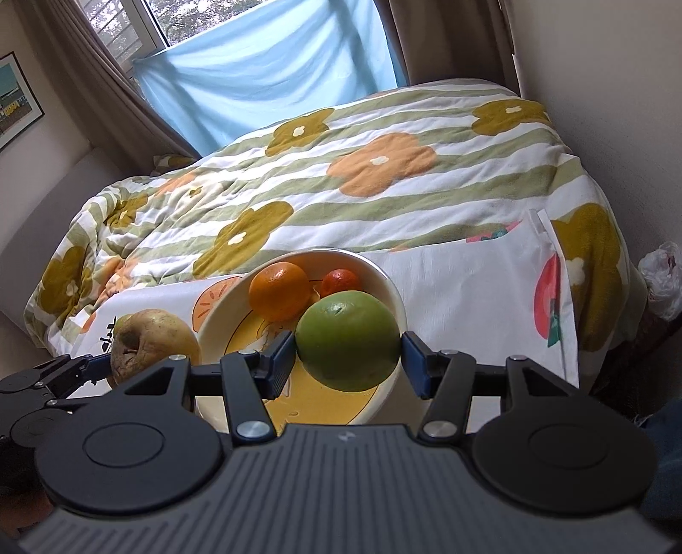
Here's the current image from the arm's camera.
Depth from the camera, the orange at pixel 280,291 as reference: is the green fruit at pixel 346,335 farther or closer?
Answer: closer
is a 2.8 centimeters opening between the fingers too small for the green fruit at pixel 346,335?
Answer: yep
